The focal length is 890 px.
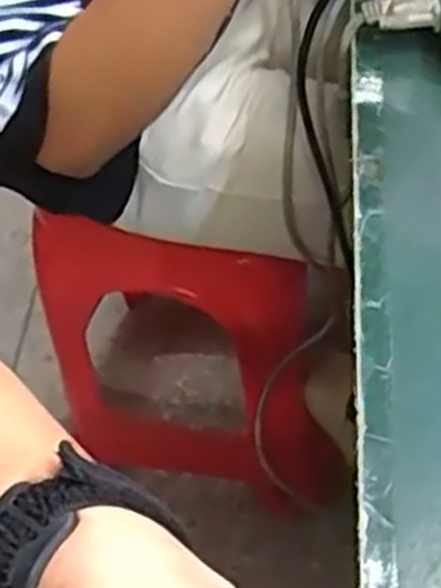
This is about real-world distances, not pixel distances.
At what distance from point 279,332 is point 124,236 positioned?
0.586 feet

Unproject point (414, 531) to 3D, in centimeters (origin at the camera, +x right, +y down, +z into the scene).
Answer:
(7.2, 8.8, 31.8)

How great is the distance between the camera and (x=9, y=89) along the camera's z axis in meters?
0.573

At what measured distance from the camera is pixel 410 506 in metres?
0.324

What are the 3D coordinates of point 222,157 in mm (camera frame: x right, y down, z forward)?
(3, -106, 703)

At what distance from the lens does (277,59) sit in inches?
30.58

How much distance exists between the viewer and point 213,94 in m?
0.711

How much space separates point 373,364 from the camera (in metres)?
0.369

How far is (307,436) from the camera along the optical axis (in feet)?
3.330

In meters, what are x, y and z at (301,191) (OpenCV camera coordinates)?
(0.064, -0.080, 0.697)

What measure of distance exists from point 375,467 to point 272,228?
1.367ft

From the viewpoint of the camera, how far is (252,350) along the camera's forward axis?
91.8 cm

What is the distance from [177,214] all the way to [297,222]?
109 millimetres

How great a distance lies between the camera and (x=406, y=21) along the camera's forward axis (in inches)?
19.40

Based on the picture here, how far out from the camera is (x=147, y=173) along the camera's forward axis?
72.9 centimetres
